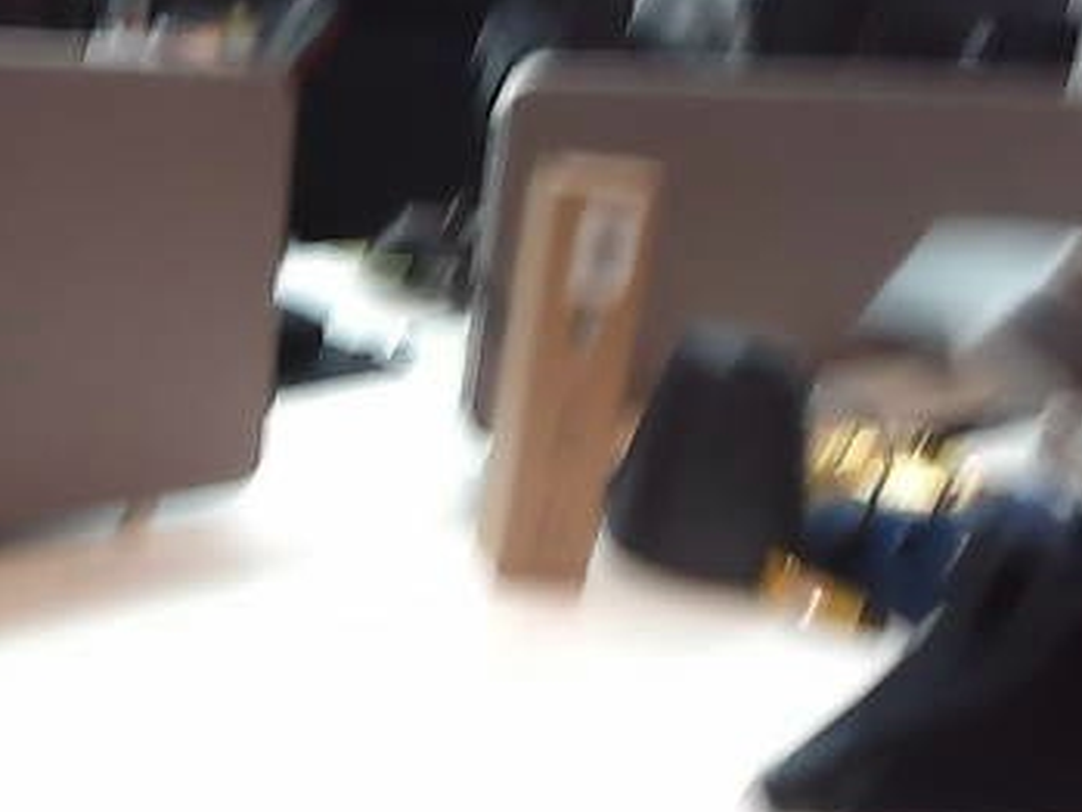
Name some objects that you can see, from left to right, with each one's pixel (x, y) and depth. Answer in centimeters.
1. yellow object: [807, 596]; 98.4 cm
2. yellow object: [885, 469]; 112.5 cm

